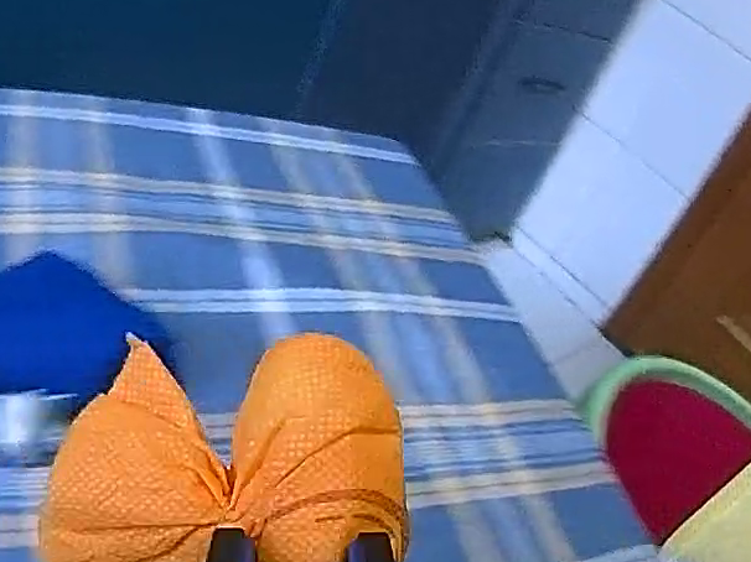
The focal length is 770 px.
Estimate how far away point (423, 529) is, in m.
0.276
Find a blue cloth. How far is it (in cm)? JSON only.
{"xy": [39, 327], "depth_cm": 24.7}
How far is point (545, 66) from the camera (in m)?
1.210
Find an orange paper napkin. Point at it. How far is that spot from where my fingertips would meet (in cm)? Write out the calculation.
Where the fingertips would meet: pixel (306, 553), depth ≈ 13.1 cm
Orange paper napkin: pixel (135, 505), depth ≈ 12.7 cm
Forward = object depth - fingertip depth = 12.7 - 13.1 = -0.4 cm
Right of the fingertips ≈ -2.9 cm
Down from the fingertips ≈ -0.9 cm
Total distance = sqrt(forward^2 + right^2 + down^2) = sqrt((-0.4)^2 + (-2.9)^2 + (-0.9)^2) = 3.1 cm
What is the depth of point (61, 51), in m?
0.646
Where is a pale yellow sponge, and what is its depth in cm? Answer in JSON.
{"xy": [747, 556], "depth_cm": 17.9}
